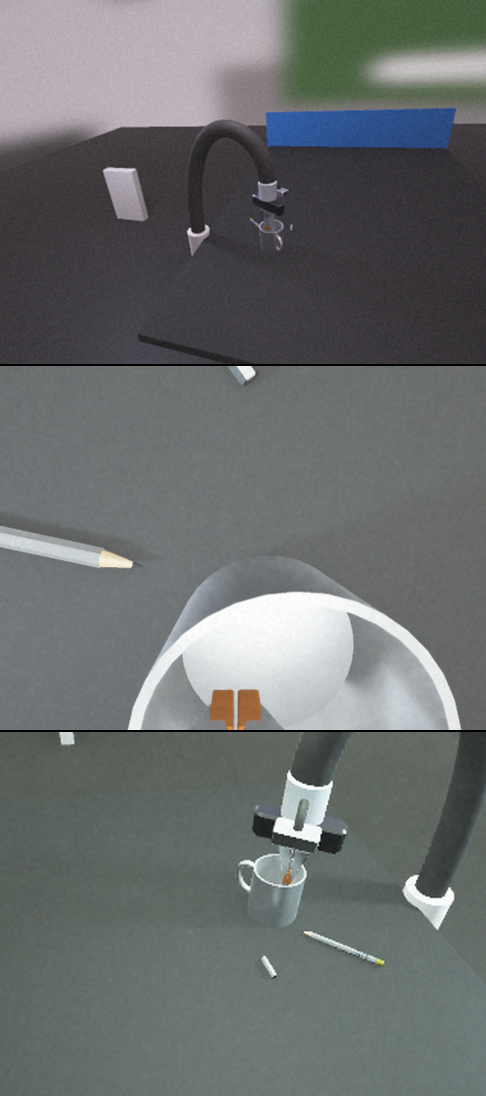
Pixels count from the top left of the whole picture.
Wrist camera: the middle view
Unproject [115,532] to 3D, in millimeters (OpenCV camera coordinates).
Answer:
(-59, -7, 183)

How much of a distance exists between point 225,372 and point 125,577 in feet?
0.338

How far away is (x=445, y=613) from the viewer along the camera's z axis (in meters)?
0.189

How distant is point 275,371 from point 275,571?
98 mm

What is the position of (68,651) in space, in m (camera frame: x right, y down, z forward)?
(-0.083, 0.049, 0.187)

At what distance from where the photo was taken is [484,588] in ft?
0.619

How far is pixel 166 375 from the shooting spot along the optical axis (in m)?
0.178

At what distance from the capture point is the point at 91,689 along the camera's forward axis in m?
0.189

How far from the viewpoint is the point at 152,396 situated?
0.585 feet

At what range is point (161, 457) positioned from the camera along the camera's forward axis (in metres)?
0.181

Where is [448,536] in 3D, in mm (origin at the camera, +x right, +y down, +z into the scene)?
(97, -5, 186)

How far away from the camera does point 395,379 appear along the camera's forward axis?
18.0cm

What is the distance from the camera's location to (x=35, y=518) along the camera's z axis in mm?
182

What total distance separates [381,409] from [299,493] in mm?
53

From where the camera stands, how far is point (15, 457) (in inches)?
7.06
